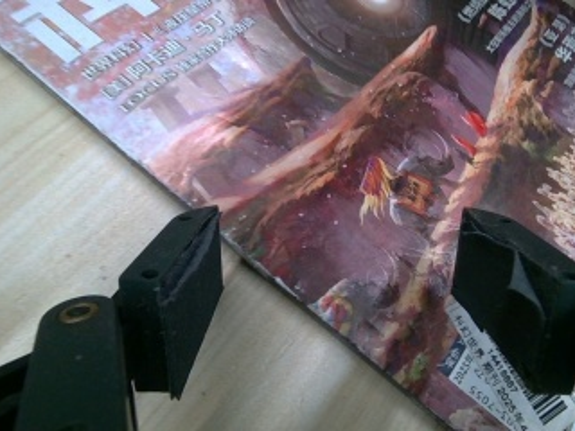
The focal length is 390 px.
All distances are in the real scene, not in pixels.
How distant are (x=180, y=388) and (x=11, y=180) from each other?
8.7 centimetres

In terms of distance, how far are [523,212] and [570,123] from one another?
0.052 meters

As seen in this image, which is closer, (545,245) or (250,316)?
(545,245)

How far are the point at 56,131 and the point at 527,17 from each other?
0.637 feet

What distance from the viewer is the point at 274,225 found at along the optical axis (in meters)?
0.115

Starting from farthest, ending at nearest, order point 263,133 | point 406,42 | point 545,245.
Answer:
point 406,42, point 263,133, point 545,245

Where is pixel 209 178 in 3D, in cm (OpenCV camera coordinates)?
(-2.3, -1.1, 11.9)

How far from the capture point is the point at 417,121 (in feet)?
0.449

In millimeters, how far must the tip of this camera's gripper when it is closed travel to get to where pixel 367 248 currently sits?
9

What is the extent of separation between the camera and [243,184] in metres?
0.119

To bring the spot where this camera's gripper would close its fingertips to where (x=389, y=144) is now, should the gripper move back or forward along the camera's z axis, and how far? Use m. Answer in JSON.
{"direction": "forward", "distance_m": 0.019}

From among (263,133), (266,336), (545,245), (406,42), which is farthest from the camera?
(406,42)

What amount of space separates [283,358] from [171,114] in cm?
8.2

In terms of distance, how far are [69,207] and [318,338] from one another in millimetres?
81

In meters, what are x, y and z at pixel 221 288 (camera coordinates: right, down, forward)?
(-0.018, 0.020, 0.109)

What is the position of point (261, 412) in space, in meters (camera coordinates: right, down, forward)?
(-0.006, 0.050, 0.098)

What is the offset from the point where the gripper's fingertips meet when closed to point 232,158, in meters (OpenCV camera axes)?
(-0.032, -0.025, 0.009)

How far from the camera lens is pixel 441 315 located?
0.110 meters

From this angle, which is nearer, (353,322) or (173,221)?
(173,221)

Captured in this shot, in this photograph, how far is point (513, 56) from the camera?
157mm

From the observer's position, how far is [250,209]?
4.57 inches

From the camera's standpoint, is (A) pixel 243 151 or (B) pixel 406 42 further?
(B) pixel 406 42

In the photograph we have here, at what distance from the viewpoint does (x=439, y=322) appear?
0.109 meters

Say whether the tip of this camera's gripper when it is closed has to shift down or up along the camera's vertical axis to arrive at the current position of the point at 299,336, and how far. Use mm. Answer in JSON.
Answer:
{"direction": "down", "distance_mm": 26}

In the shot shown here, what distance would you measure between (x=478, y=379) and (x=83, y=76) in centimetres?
15.2

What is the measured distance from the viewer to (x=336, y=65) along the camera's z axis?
0.143m

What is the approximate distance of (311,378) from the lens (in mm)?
103
